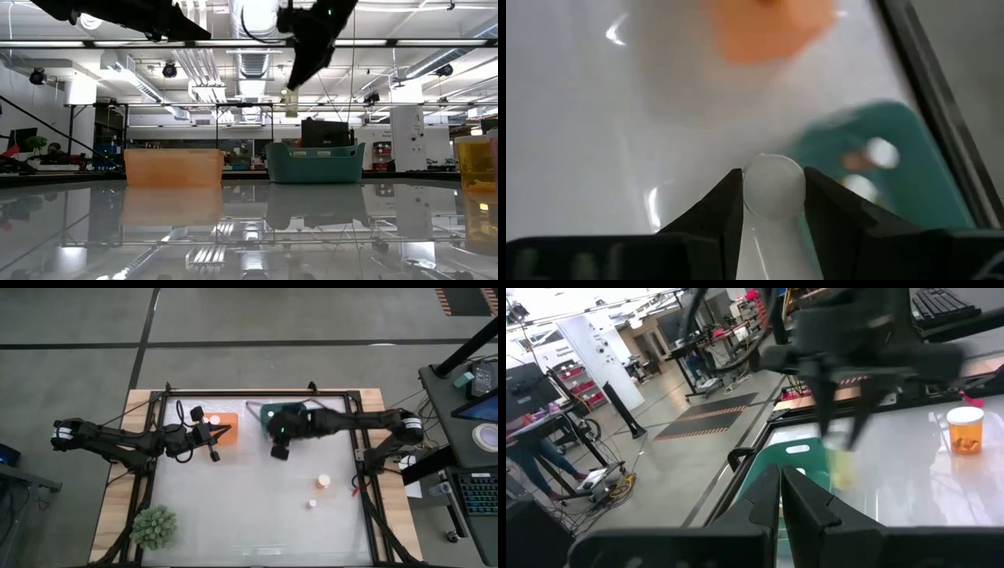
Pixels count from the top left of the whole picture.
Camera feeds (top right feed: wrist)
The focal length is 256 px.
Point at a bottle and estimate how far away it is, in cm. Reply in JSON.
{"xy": [774, 186], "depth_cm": 10.0}
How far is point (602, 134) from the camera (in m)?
0.259
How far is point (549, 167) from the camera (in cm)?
24.3
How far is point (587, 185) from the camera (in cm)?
24.6
